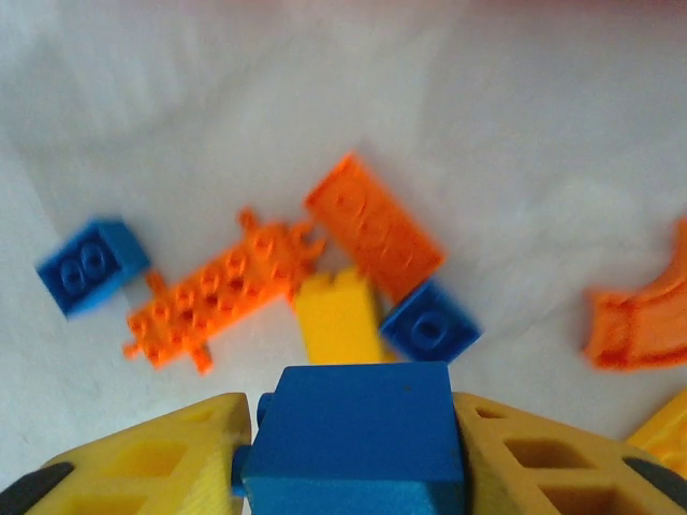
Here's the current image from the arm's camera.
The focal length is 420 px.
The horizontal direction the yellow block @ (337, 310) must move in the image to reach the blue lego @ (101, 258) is left.
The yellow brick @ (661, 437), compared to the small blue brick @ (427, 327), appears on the right side in the image.
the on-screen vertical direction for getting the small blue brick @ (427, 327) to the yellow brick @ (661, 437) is down
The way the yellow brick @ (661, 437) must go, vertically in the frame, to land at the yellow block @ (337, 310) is up.
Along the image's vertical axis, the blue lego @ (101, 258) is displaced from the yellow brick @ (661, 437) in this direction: up.
